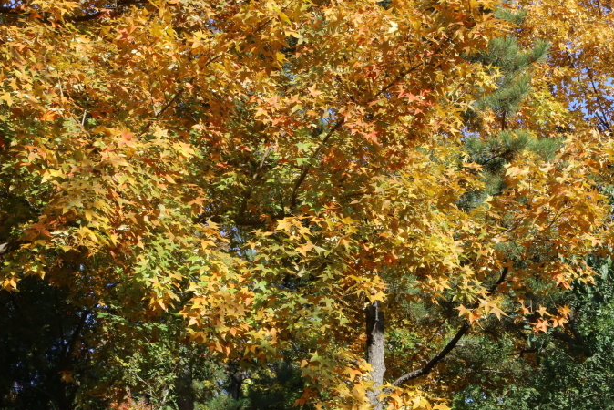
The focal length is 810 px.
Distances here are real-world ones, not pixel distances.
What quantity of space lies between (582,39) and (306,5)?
41.8 feet

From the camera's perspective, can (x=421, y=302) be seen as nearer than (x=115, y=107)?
No

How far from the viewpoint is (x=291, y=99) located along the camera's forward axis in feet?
27.1

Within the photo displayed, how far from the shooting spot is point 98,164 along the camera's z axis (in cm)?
669

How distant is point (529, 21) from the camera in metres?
18.6

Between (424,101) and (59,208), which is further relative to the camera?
(424,101)

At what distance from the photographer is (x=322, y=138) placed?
29.3ft

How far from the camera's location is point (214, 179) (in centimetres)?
1020

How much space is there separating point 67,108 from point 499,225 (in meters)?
5.74

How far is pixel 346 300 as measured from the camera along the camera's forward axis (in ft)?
35.3

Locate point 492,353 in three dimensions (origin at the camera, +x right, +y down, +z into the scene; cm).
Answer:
(301, 240, 1303)

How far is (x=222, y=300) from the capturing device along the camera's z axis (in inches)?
284

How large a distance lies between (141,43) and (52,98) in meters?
0.99

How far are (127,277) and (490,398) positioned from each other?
6916 millimetres

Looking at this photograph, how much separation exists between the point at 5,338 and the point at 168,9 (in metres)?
8.46

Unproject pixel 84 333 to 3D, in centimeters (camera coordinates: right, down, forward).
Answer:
(-406, 236, 1512)

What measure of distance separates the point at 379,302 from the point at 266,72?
10.6ft

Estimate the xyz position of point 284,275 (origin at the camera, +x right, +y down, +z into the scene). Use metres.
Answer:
(-0.26, 0.84, 9.70)

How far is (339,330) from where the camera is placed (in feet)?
34.2

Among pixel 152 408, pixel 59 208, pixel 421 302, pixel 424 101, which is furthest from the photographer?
pixel 152 408

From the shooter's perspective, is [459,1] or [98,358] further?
[98,358]

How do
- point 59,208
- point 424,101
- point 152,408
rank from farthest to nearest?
point 152,408 → point 424,101 → point 59,208

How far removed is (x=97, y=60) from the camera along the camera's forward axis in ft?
28.8
